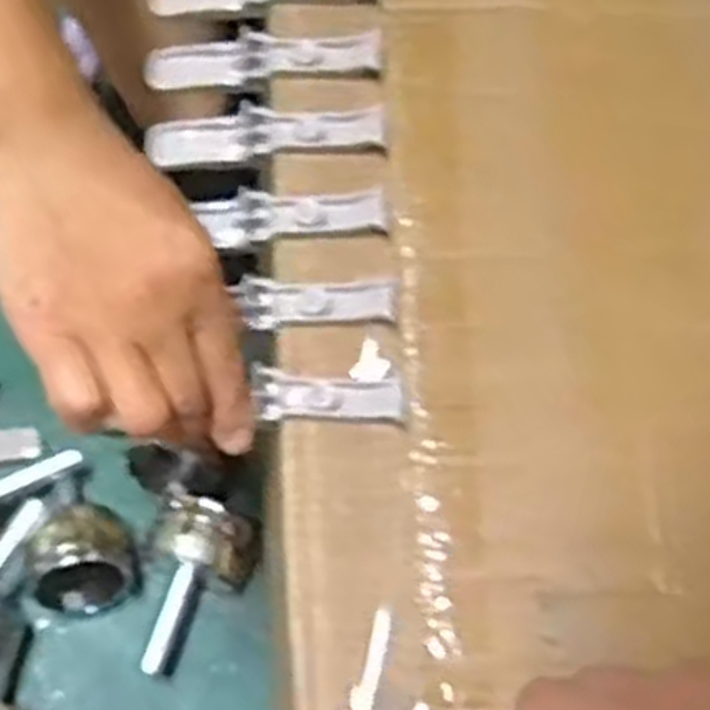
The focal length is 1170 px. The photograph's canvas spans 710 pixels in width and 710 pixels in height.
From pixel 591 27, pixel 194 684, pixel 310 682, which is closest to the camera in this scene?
pixel 310 682

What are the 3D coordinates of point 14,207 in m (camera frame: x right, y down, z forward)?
(-0.116, -0.050, 0.395)

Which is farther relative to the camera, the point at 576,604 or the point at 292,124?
the point at 292,124

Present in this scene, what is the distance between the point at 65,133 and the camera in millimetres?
402

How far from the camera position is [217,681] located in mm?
712

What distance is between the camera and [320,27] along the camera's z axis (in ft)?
1.735

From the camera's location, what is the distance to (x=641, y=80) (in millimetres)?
535

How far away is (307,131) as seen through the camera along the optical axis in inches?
19.78

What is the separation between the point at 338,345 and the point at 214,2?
17.4 cm

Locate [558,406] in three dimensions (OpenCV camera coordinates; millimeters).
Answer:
(80, 21, 470)

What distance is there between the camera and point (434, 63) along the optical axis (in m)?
0.521

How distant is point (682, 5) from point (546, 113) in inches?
3.35

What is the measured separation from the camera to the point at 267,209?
48.7cm

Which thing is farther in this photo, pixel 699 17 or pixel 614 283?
pixel 699 17

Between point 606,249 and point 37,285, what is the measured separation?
237 millimetres

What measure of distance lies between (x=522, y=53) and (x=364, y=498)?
215 mm

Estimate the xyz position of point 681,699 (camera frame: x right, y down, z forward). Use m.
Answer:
(0.100, 0.106, 0.363)

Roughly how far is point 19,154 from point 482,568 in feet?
0.733

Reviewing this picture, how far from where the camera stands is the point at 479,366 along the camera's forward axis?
0.474 metres

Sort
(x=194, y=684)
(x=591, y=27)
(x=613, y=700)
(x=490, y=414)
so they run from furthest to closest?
(x=194, y=684), (x=591, y=27), (x=490, y=414), (x=613, y=700)

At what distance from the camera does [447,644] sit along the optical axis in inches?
16.68

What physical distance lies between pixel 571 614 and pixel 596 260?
0.489 ft

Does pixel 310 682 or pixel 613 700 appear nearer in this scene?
pixel 613 700
